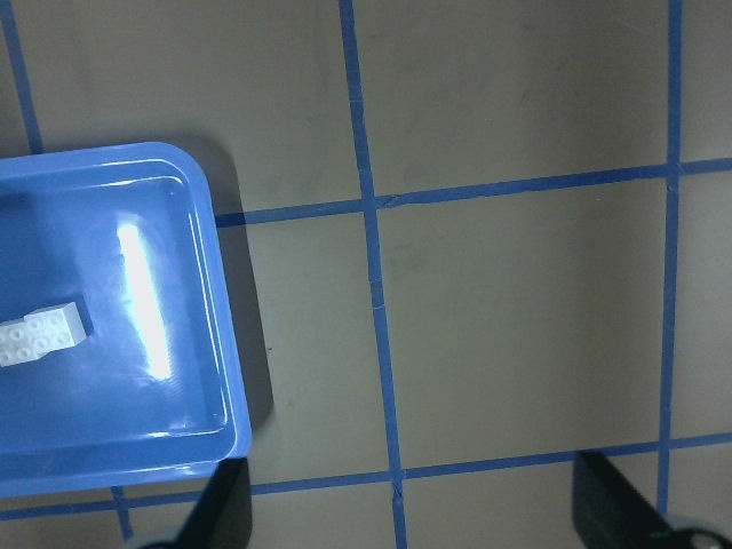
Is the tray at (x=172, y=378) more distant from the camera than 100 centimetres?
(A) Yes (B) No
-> (B)
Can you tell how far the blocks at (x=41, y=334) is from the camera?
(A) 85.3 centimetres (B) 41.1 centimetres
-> (B)
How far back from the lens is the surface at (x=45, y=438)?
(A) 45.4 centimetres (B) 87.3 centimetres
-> (A)
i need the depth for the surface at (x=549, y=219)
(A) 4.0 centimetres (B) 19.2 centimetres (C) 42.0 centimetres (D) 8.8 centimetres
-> (C)
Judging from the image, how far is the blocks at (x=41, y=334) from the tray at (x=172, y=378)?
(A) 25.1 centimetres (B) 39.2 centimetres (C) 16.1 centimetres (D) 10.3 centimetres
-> (D)
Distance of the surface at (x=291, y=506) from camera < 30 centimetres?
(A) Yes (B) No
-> (B)
